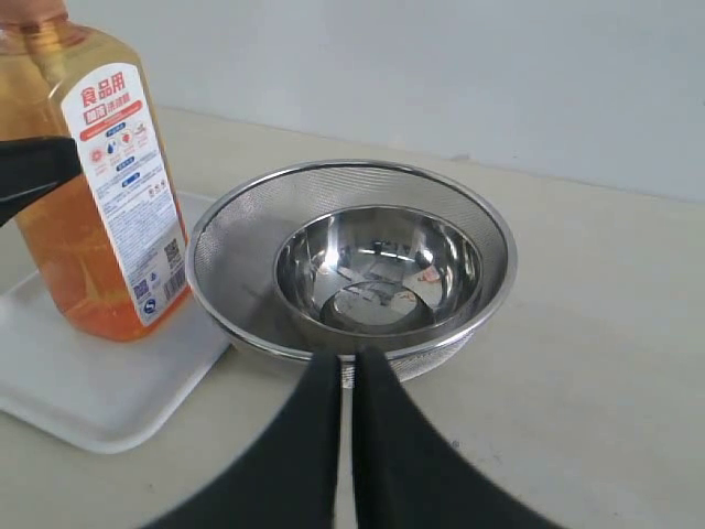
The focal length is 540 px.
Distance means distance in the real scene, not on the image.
the point at (346,137) to the point at (167,336) dist: 354 millimeters
nearer item, the point at (686,219) vs the point at (259,475): the point at (259,475)
Euclidean the point at (686,219)–the point at (259,475): 589 millimeters
